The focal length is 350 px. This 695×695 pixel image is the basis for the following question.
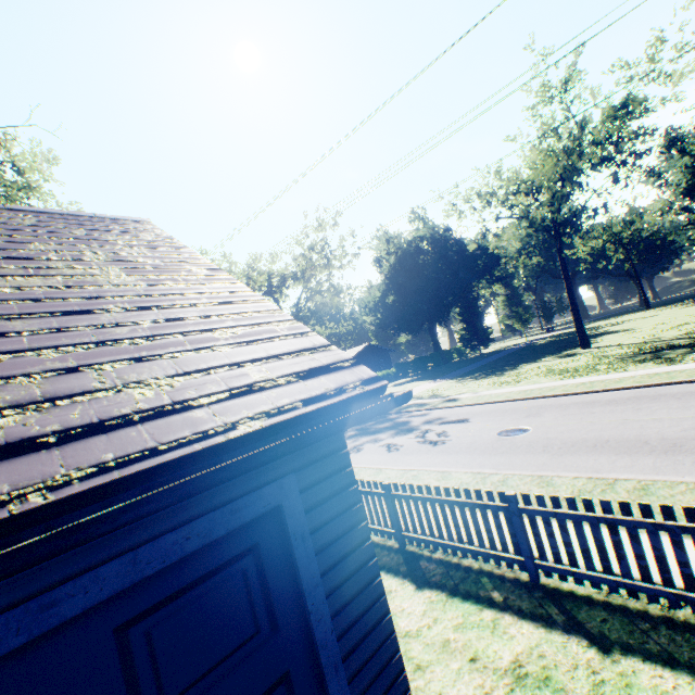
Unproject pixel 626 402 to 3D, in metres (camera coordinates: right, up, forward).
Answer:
(9.86, -1.94, 12.30)

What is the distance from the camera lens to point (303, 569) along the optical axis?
104 inches

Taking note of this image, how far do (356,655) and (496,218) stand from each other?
38.8m

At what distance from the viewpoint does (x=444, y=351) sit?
60969 millimetres

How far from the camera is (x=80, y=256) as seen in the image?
4.60 m

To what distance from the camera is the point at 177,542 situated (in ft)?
7.05

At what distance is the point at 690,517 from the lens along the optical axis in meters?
3.80

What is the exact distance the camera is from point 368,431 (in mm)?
19203

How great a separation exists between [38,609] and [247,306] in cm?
318

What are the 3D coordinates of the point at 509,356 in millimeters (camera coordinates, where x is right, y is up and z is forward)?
(19388, -1102, 41500)

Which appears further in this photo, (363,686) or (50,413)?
(363,686)

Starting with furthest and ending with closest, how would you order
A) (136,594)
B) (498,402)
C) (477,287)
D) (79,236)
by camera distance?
1. (477,287)
2. (498,402)
3. (79,236)
4. (136,594)

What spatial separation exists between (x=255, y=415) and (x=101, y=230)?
554 centimetres

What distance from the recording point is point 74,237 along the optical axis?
208 inches

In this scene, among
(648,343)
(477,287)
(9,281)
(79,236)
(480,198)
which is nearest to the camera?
(9,281)

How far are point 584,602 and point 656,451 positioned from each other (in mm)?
5525

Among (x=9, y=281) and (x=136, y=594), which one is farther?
(x=9, y=281)

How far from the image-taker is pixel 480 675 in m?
3.89

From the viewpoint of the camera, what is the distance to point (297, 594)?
103 inches

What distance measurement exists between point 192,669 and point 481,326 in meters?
62.0

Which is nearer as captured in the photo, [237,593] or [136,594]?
[136,594]

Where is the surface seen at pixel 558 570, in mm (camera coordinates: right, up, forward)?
(2937, -3103, 4832)

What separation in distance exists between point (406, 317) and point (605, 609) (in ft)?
162
